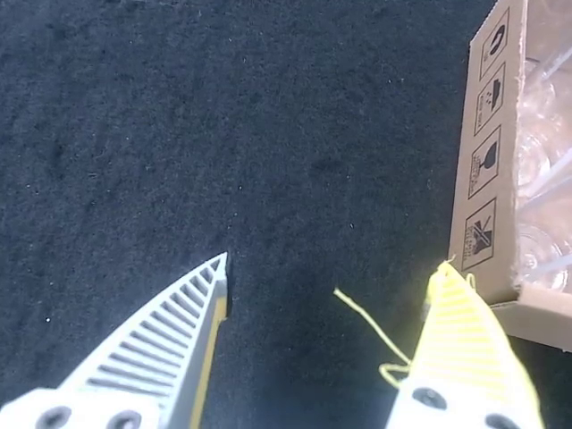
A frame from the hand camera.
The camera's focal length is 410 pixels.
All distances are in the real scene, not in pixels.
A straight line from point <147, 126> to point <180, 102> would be 2.0 centimetres long.
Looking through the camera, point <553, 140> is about 19.5 centimetres away.
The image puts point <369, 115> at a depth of 19.9 centimetres.
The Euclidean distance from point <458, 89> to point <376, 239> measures 9.4 centimetres.
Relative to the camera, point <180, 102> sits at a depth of 19.7 centimetres.
